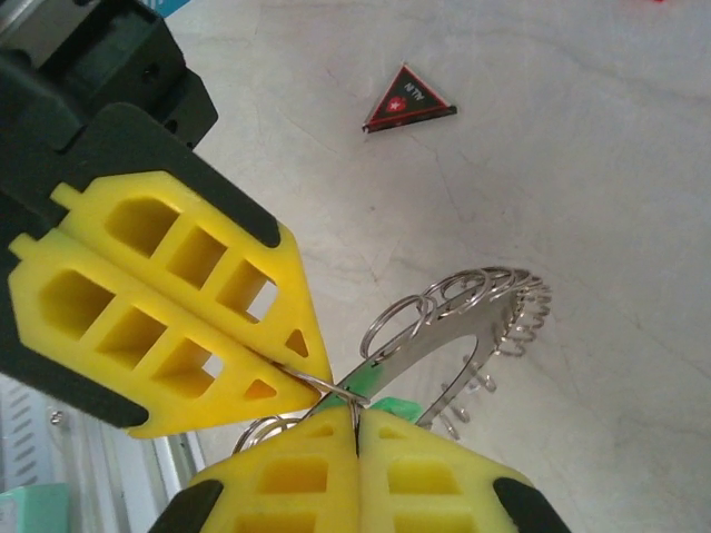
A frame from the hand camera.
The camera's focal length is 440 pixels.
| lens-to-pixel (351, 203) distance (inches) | 12.4 |
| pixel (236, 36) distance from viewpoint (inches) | 17.2 |
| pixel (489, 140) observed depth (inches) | 11.8 |
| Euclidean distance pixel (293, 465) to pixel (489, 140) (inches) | 10.9 |
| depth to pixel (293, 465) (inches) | 2.8 |
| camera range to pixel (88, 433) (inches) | 11.9 |
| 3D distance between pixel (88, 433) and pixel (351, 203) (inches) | 9.7 |
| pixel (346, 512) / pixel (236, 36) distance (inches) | 18.8 |
